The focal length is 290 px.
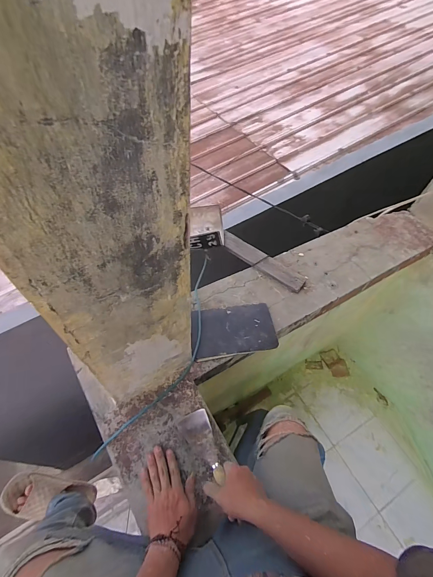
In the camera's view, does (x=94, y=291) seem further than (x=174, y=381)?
No

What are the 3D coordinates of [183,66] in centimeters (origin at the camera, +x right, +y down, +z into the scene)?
(-2.5, -16.9, 21.7)

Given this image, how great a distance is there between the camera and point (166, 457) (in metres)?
0.581

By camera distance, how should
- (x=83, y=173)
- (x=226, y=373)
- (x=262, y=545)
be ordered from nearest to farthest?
(x=83, y=173)
(x=262, y=545)
(x=226, y=373)

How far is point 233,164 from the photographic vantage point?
2.587 meters

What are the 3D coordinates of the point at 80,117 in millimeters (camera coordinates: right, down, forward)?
(-97, -122, 203)

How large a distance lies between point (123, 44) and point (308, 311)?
72.5cm

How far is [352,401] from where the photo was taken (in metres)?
1.592

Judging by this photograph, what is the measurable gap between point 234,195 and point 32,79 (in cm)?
225.3

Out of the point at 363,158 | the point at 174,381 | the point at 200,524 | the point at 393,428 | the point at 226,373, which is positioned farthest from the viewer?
the point at 363,158

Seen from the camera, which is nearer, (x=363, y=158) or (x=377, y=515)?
(x=377, y=515)

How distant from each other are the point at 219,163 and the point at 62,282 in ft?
8.442

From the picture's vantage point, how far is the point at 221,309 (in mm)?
770

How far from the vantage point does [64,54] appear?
0.573 ft

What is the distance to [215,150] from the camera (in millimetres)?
2664

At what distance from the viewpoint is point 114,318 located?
399 mm

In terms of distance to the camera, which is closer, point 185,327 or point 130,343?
point 130,343

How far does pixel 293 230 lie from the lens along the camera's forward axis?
207.5 cm

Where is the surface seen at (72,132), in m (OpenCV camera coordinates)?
(-0.104, -0.113, 0.207)

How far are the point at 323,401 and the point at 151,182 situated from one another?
1.631m

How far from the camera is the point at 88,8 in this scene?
167mm

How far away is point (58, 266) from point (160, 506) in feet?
1.577

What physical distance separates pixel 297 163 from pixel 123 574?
2729mm
